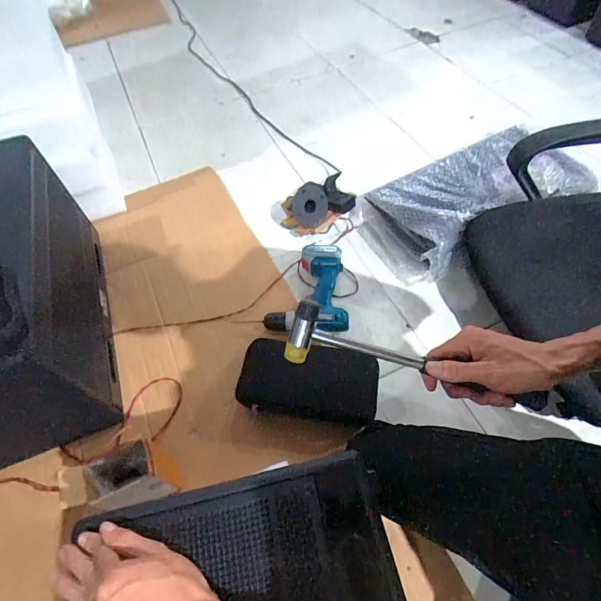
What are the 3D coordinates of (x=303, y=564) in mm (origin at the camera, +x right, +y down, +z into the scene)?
(3, 249, 348)

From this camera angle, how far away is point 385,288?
0.868 m

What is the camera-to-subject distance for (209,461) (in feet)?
2.216

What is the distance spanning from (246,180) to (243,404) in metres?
0.780

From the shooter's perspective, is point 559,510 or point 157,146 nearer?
point 559,510

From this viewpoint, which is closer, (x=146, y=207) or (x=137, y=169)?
(x=146, y=207)

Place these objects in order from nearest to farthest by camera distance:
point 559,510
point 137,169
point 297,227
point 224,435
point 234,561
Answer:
1. point 234,561
2. point 559,510
3. point 224,435
4. point 297,227
5. point 137,169

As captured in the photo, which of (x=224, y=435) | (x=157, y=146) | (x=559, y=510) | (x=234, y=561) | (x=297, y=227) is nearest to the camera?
(x=234, y=561)

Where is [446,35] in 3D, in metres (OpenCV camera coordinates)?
(0.599, -1.084, 1.514)

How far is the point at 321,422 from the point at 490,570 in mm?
320

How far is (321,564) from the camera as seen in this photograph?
348 millimetres

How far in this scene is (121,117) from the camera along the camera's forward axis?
48.77 inches

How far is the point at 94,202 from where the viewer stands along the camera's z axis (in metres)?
1.000

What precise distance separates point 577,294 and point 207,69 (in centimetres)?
147.9

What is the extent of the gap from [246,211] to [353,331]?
724 mm

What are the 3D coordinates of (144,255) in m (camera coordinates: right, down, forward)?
(-0.400, -0.115, 0.948)

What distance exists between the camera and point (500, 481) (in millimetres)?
501

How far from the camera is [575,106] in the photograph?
1.270m

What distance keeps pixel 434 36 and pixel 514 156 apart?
3.686 feet

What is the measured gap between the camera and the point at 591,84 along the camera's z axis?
1.295 m

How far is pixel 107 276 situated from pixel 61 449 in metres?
0.409

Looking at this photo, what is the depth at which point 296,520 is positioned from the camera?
14.40 inches

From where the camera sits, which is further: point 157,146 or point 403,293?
point 157,146
